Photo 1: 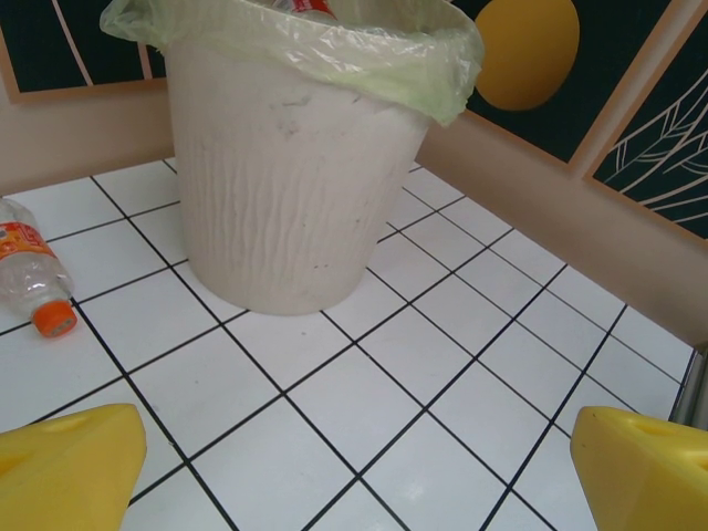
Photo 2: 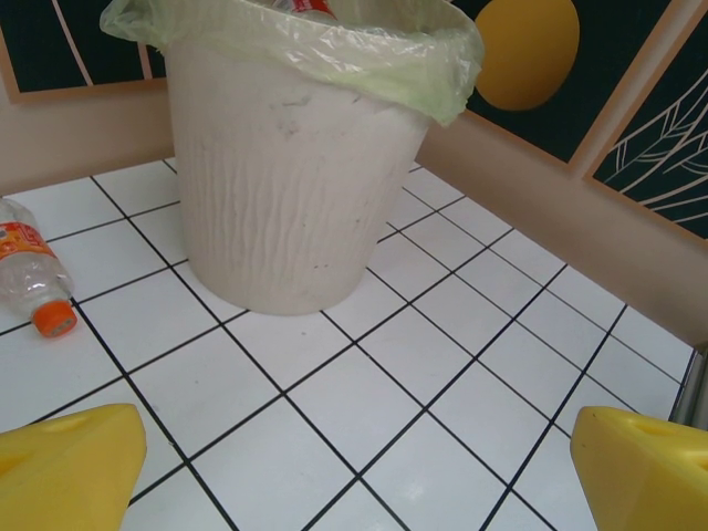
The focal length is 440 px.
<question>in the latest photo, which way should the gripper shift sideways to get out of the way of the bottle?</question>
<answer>Right.</answer>
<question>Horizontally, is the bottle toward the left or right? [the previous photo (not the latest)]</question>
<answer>Left.</answer>
